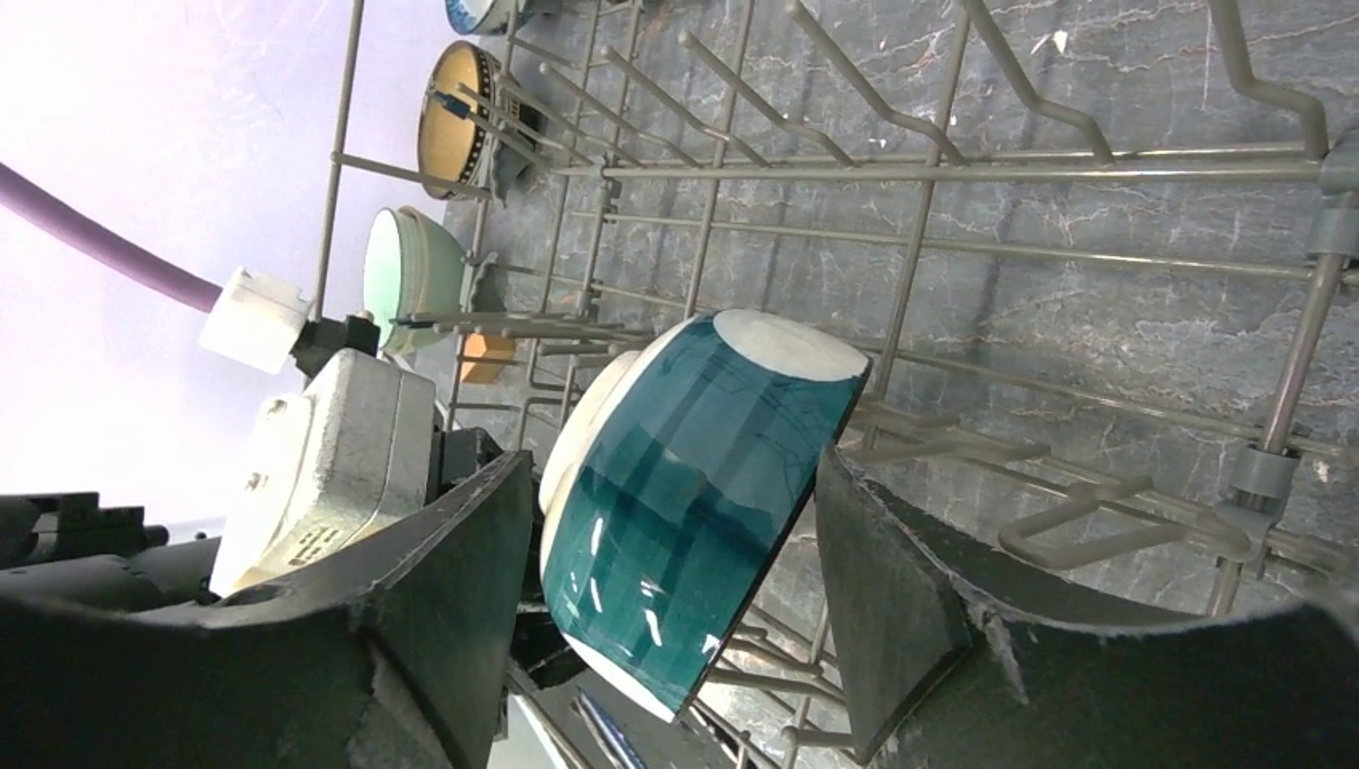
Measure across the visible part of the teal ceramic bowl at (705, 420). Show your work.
Physical size ≈ 8.8 cm
Edges: (580, 653), (767, 315)
Apparent size = sqrt((767 - 580)^2 + (653 - 315)^2) = 386 px
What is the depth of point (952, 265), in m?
0.265
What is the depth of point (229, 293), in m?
0.157
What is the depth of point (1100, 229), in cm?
22.6
